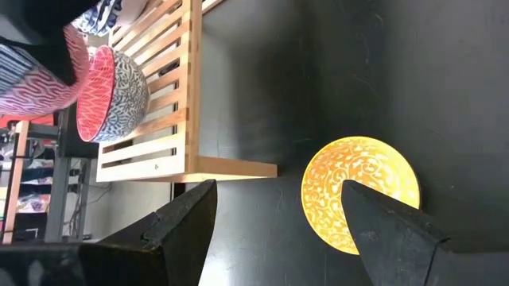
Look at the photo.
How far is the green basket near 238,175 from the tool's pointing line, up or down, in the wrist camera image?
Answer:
There isn't a green basket in this view.
